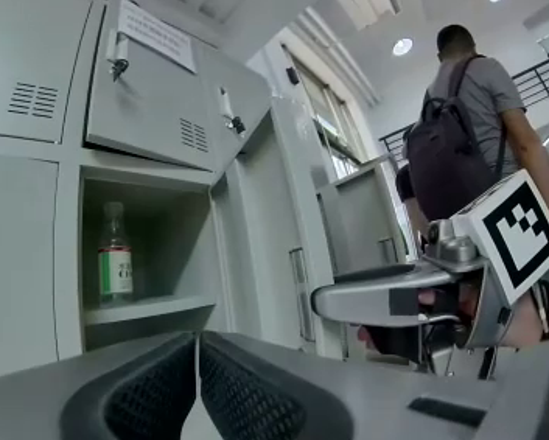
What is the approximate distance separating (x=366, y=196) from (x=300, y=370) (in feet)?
1.672

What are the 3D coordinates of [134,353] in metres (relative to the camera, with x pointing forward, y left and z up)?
(0.069, 0.049, -0.051)

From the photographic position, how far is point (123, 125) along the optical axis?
287 mm

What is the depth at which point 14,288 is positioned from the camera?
0.147m

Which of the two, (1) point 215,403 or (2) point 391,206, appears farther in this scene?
(2) point 391,206

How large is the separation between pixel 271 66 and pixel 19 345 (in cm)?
273.3

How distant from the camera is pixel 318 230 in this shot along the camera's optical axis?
220 mm

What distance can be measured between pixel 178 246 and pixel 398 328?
47.8 centimetres

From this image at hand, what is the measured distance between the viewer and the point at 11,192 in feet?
0.530

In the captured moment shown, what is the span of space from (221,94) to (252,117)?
0.115 metres

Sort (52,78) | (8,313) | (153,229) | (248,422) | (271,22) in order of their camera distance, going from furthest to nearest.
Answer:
(271,22) → (153,229) → (52,78) → (8,313) → (248,422)

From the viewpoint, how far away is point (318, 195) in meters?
0.617

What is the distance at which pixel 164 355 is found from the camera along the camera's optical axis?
0.075 m

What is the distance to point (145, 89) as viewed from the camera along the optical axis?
342 millimetres

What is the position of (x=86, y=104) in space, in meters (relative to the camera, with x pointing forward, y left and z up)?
(0.266, 0.283, 0.189)

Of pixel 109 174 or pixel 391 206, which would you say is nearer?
pixel 109 174

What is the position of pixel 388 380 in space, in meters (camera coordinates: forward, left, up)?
(0.065, -0.037, -0.047)

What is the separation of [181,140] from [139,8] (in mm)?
384

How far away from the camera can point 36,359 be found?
0.147 m

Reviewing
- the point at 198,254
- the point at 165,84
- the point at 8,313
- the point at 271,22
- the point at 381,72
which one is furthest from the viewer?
the point at 381,72

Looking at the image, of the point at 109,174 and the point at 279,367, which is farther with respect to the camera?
the point at 109,174

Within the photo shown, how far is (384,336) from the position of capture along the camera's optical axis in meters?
0.208

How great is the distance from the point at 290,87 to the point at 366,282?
8.789 ft
